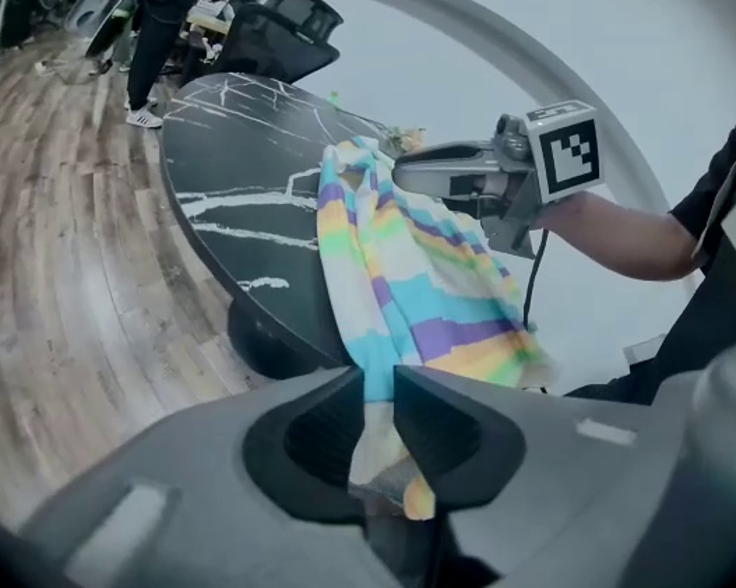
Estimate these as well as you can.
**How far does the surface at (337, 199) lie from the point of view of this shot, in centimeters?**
16.1 centimeters or so.

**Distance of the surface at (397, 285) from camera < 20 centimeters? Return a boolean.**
True

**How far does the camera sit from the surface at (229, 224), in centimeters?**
The depth is 11.0 centimeters.

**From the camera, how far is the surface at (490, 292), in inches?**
The depth is 12.6 inches.

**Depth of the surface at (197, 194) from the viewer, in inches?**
Estimated at 4.0 inches.

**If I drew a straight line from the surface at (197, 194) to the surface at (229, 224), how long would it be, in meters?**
Estimated: 0.031 meters.

